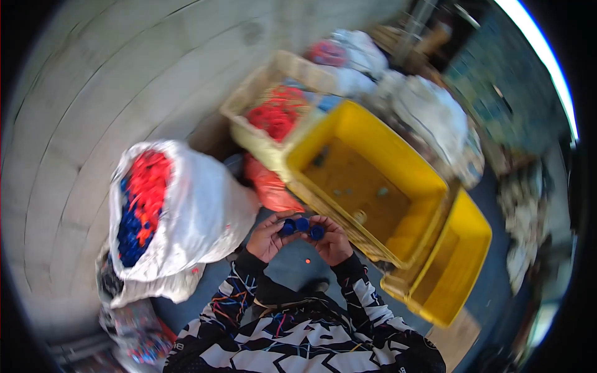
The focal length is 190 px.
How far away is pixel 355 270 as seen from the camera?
0.387 m

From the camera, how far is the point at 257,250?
38.9cm

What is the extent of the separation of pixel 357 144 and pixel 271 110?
1.509 ft

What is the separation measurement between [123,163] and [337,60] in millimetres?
1547

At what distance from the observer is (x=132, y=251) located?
1.655 feet

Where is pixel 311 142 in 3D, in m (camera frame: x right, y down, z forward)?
(0.073, -0.172, 0.716)

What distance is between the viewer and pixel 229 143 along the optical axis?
3.965 feet

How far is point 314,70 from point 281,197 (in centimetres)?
83.0

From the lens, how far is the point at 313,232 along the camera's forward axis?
0.436 m

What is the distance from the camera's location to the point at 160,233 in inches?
18.62

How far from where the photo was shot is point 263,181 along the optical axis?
122.6 cm

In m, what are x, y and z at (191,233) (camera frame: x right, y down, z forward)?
(-0.345, 0.159, 0.578)

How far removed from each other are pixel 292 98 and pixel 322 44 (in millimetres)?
723

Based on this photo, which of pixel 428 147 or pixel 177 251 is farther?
pixel 428 147

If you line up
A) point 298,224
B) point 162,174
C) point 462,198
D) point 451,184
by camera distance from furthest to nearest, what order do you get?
point 451,184 → point 462,198 → point 162,174 → point 298,224

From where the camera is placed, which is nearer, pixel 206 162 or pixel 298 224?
pixel 298 224

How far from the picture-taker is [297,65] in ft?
3.021

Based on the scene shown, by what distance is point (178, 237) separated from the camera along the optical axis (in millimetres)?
541

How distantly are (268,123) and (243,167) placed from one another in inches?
18.68

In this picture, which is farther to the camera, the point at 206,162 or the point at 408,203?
the point at 408,203

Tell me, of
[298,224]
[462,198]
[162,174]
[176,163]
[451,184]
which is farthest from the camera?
[451,184]

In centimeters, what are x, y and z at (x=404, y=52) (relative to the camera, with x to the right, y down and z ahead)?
(154.7, -185.9, 179.3)

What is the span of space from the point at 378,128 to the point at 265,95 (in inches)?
24.93
